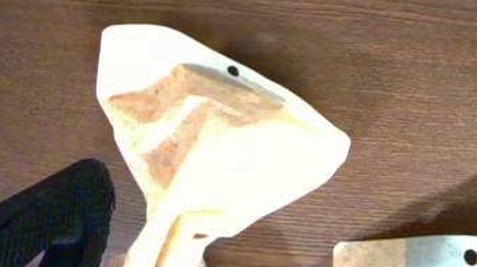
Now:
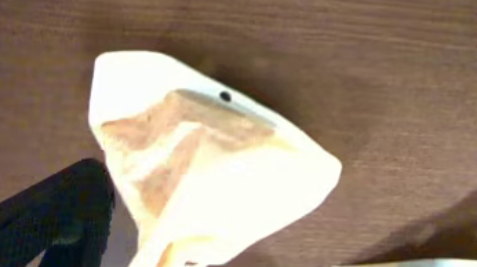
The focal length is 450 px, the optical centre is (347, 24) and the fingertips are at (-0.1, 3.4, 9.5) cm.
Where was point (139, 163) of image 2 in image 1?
[147, 136]
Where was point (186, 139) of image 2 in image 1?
[194, 113]
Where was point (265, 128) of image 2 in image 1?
[273, 103]
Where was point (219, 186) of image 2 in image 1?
[227, 160]
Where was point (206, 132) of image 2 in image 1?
[213, 107]
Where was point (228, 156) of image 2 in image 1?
[235, 130]
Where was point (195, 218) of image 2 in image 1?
[203, 191]
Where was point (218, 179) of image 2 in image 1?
[226, 153]
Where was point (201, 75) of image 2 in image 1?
[209, 49]
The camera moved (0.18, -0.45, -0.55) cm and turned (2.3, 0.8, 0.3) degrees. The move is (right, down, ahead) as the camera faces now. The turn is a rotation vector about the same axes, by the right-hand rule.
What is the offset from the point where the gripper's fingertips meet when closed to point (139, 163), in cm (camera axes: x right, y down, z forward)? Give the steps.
Match in image 1: (147, 136)
Lens distortion: small
Corrected for the turn = (147, 136) rotated by (-2.3, -0.8, -0.3) degrees = (138, 157)
Parallax in y = 157 − 163 = -6 px, too small to triangulate
Depth ≈ 23.8 cm
Right of the camera = (x − centre x) × depth ÷ focal length = (139 − 347) × 23.8 ÷ 450 = -11.0 cm
Down from the camera = (y − centre y) × depth ÷ focal length = (163 − 24) × 23.8 ÷ 450 = 7.4 cm
Offset = (right, down, depth) − fingertips = (-11.0, 7.4, 23.8) − (-0.1, 3.4, 9.5) = (-10.9, 4.0, 14.3) cm
Between the fingers? no
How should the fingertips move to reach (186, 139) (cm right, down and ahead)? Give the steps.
Match in image 1: (194, 113)
Lens distortion: small
Corrected for the turn = (194, 113) rotated by (-2.3, -0.8, -0.3) degrees = (186, 133)
Parallax in y = 133 − 139 = -6 px, too small to triangulate
Depth ≈ 24.0 cm
Right of the camera = (x − centre x) × depth ÷ focal length = (186 − 347) × 24.0 ÷ 450 = -8.6 cm
Down from the camera = (y − centre y) × depth ÷ focal length = (139 − 24) × 24.0 ÷ 450 = 6.1 cm
Offset = (right, down, depth) − fingertips = (-8.6, 6.1, 24.0) − (-0.1, 3.4, 9.5) = (-8.5, 2.7, 14.5) cm
Between the fingers? no
